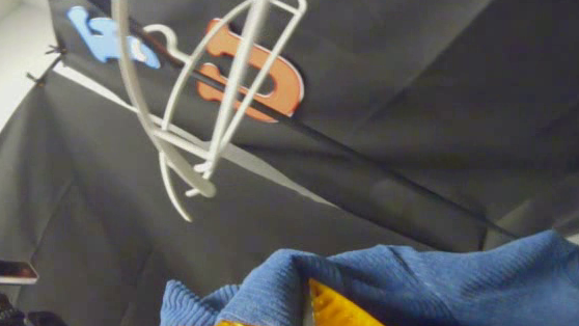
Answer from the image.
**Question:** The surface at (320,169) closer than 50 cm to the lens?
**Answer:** No.

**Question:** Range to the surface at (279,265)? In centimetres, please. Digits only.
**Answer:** 14.7

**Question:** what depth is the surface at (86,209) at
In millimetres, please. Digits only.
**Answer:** 1009

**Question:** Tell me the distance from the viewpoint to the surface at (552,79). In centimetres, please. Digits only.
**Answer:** 51.9

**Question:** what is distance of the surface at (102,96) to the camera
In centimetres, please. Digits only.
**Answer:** 95.7

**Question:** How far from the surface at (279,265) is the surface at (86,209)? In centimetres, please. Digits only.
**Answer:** 112.3

